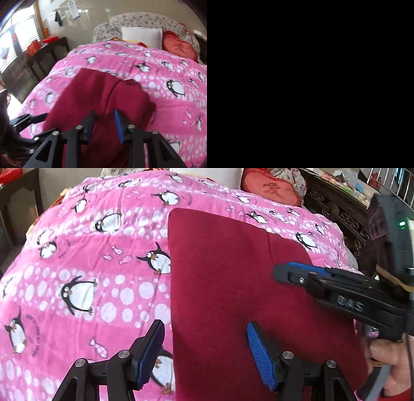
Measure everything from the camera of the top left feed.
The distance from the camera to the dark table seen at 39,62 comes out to 102 cm.
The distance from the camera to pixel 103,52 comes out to 31 cm.
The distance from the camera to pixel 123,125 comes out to 8 cm.
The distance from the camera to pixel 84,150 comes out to 9 cm.
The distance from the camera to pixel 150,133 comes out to 7 cm.
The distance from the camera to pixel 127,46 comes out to 35 cm.
